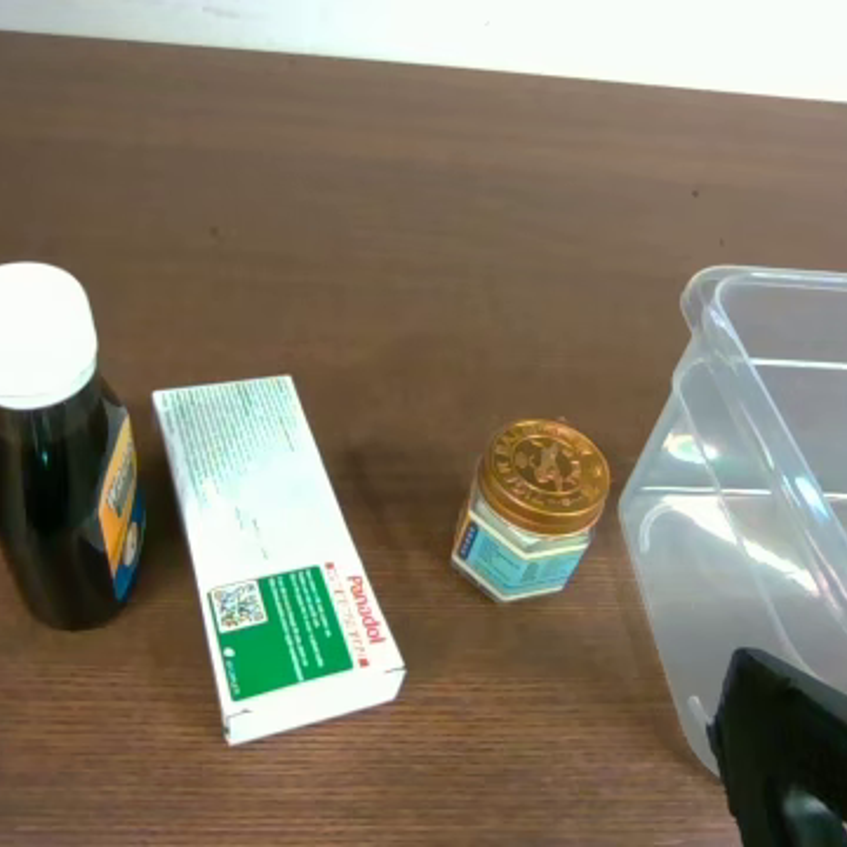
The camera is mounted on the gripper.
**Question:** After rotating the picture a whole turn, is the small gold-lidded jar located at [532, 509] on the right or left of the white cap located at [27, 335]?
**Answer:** right

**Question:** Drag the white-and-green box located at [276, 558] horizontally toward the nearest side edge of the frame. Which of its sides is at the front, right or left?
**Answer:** left

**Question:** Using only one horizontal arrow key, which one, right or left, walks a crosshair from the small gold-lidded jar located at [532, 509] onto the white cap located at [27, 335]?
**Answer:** left

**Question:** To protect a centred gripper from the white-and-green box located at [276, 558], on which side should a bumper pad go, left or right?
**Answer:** left

